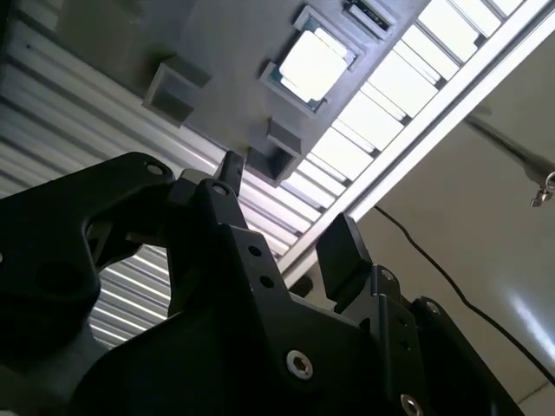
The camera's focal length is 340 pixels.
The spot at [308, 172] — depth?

I'd say 33.8 cm.

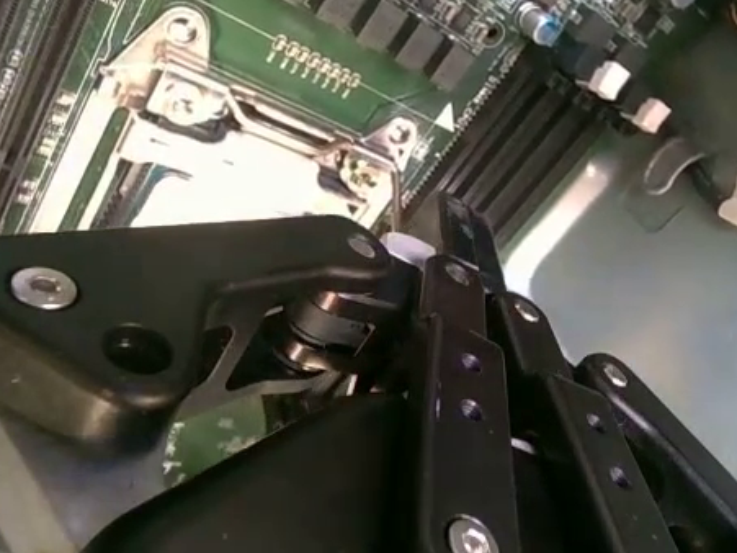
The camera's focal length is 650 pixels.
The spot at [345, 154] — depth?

I'd say 15.5 cm.

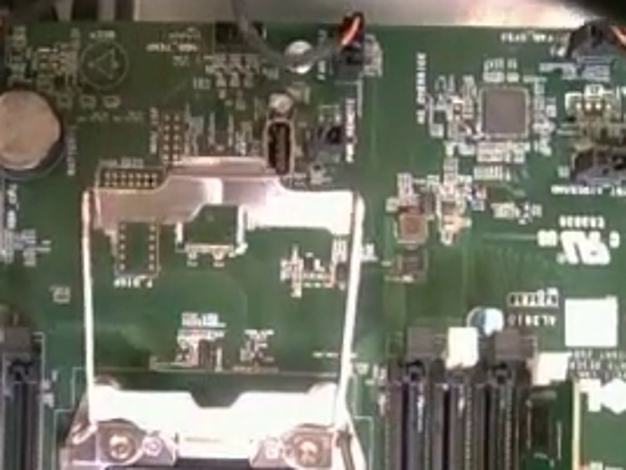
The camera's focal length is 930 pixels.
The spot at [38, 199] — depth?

I'd say 22.9 cm.

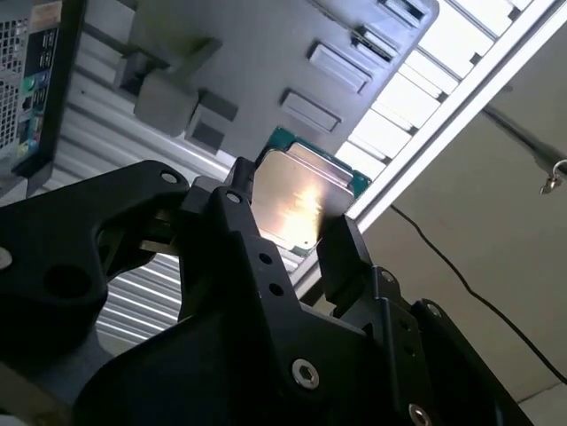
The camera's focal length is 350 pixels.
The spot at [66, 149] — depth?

I'd say 37.6 cm.

